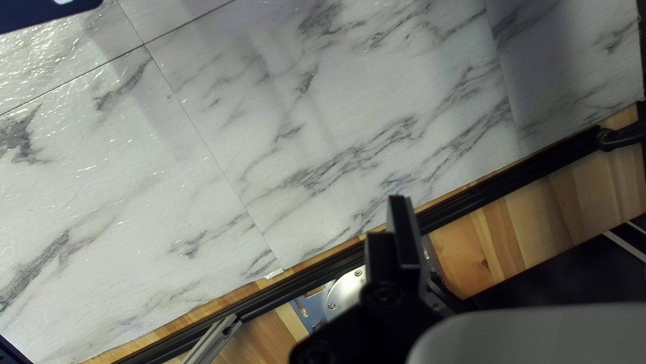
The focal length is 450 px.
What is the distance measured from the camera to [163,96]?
43.7cm

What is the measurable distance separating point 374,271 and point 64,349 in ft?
1.78

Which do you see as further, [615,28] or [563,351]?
[615,28]

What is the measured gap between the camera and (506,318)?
76mm

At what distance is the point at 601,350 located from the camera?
0.224 ft

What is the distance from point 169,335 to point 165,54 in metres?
0.33

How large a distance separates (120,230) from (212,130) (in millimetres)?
147

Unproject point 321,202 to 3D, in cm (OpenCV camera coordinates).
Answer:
(-0.1, 2.3, 50.3)

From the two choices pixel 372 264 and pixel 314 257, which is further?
pixel 314 257

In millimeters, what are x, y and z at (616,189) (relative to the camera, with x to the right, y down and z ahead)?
(376, 10, 563)

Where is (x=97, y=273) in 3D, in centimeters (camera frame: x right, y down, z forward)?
(-24.4, 10.0, 49.9)

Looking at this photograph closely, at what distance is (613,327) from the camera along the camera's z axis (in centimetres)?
7.2

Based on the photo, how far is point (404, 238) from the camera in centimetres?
11.9

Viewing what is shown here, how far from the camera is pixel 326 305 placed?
560mm

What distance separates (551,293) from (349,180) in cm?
35.2

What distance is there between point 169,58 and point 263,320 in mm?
324

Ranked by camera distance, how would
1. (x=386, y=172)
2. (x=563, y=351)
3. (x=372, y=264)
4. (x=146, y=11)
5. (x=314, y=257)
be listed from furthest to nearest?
(x=314, y=257) > (x=386, y=172) > (x=146, y=11) > (x=372, y=264) > (x=563, y=351)

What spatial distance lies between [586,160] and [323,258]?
33.9 cm

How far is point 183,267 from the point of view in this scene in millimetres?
511

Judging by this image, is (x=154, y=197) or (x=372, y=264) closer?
(x=372, y=264)

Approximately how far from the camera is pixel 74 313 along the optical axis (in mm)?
514

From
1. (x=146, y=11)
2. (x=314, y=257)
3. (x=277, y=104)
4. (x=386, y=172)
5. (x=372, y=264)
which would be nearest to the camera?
(x=372, y=264)

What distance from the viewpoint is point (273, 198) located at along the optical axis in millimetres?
493
